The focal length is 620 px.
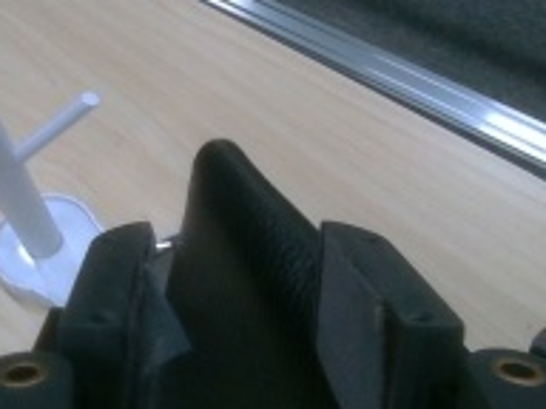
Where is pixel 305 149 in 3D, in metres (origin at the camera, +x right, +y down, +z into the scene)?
(0.017, -0.031, 0.353)

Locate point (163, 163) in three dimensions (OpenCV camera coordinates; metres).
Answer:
(-0.063, -0.023, 0.348)

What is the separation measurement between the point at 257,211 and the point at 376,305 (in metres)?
0.08

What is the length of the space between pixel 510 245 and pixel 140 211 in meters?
0.19

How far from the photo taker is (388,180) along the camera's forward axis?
340mm

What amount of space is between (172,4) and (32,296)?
0.755 ft

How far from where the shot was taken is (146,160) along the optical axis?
349 millimetres

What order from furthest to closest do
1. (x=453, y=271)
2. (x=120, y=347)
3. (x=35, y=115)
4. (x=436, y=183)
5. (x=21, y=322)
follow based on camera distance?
(x=35, y=115) > (x=436, y=183) > (x=453, y=271) > (x=21, y=322) > (x=120, y=347)

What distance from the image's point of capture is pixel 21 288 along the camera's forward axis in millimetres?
293

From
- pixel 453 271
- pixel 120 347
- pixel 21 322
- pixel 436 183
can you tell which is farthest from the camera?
pixel 436 183

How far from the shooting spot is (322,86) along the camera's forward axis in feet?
1.24

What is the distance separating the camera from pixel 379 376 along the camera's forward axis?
79mm

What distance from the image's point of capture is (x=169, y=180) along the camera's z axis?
342 millimetres

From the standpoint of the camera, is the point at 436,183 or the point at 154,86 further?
the point at 154,86

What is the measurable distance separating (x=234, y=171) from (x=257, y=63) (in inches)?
9.12

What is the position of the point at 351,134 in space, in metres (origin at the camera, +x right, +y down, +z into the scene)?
(0.042, -0.039, 0.358)

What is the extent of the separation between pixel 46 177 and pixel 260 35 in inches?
6.42

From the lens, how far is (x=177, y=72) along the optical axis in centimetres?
38.8

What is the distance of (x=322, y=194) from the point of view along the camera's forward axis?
13.21 inches

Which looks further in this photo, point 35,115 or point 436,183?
point 35,115

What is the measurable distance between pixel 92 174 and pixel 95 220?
41 mm

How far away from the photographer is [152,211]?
0.33m
